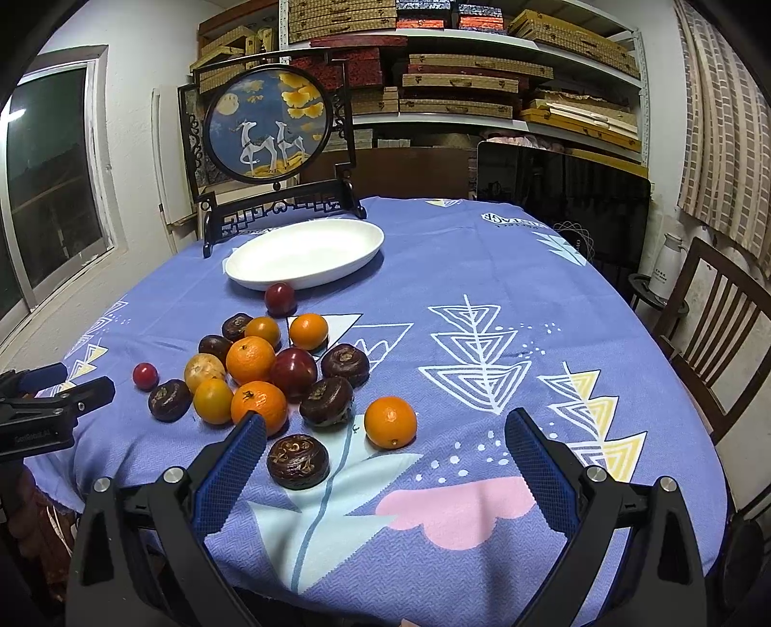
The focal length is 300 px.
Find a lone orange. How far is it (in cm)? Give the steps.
Position in the image: (390, 421)
Opposite edges: (390, 396), (390, 450)
Span in the image = 450 - 396 = 54 px
Actual span: about 3.6 cm
Depth = focal length * actual span / span in the image = 300 * 3.6 / 54 = 20.0 cm
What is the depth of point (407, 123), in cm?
117.7
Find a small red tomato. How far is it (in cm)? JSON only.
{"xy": [144, 375], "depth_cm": 23.1}
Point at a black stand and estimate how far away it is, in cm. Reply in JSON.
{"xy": [271, 129], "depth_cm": 53.2}
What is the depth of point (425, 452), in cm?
18.4
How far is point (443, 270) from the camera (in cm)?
42.2
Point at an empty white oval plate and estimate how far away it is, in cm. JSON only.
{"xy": [305, 253], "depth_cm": 48.8}
